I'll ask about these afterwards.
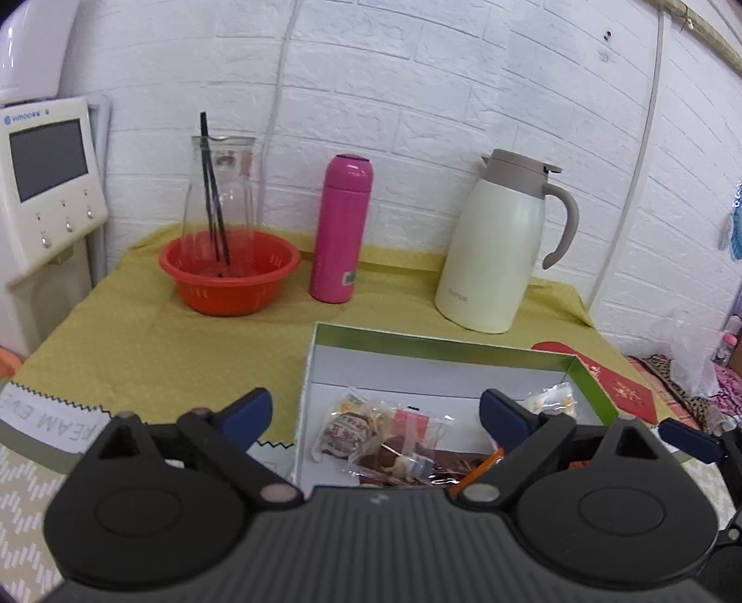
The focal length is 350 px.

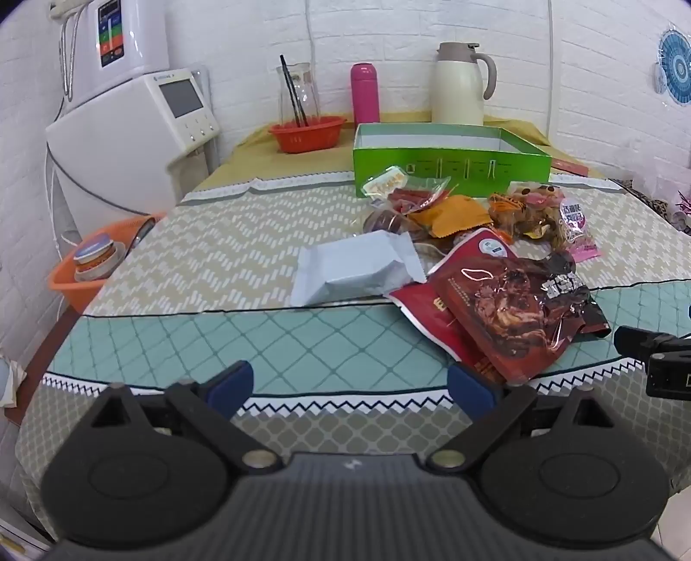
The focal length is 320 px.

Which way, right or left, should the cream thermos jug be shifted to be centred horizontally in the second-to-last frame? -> left
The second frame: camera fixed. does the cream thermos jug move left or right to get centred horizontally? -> left
